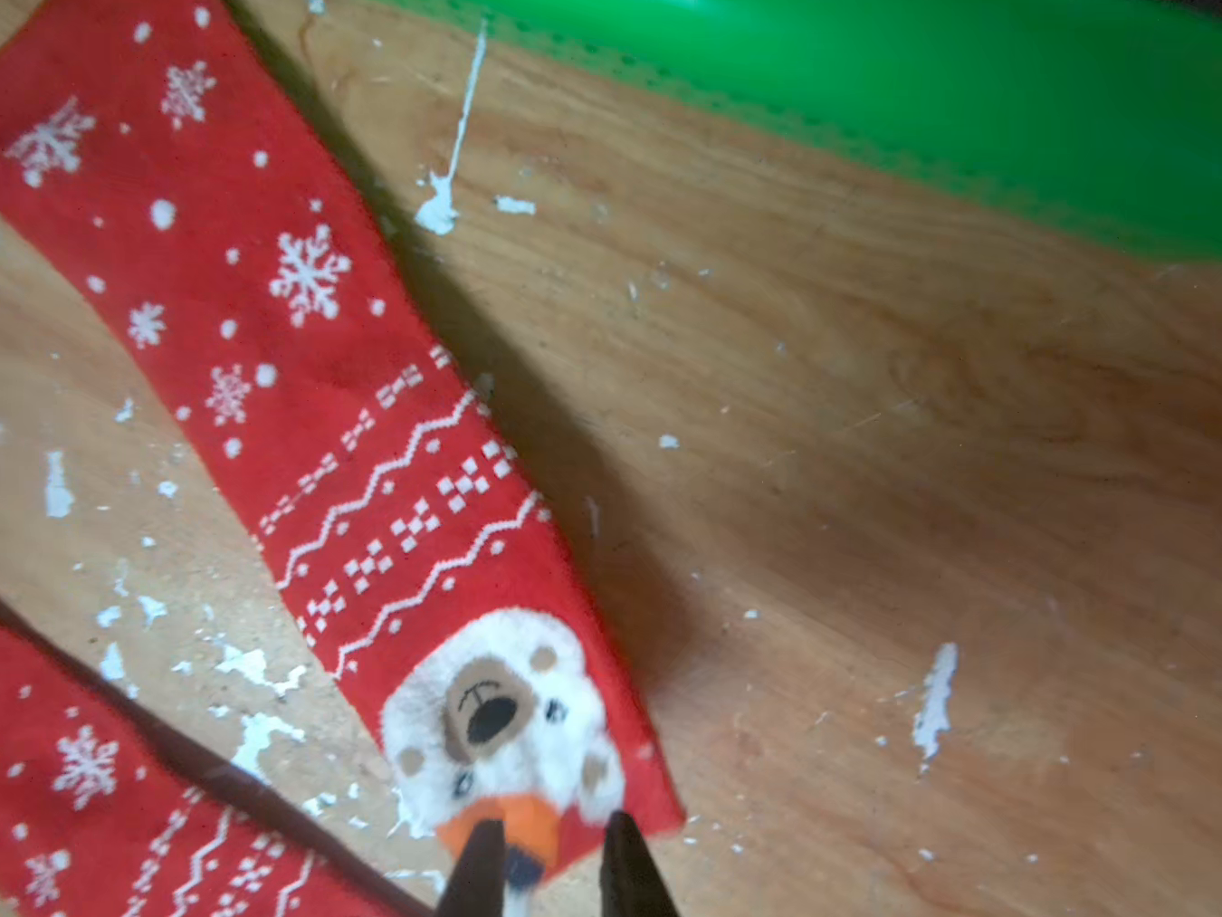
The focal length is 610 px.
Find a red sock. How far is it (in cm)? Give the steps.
Position in the image: (148, 160)
Edge pixels: (228, 499), (443, 350)
Apparent span = sqrt((443 - 228)^2 + (499 - 350)^2) = 262 px
Physical span ≈ 7.4 cm
Depth = focal length * physical span / apparent span = 610 * 7.4 / 262 = 17.2 cm
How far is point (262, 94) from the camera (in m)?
0.159
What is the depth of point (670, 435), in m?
0.156
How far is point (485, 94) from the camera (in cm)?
15.4
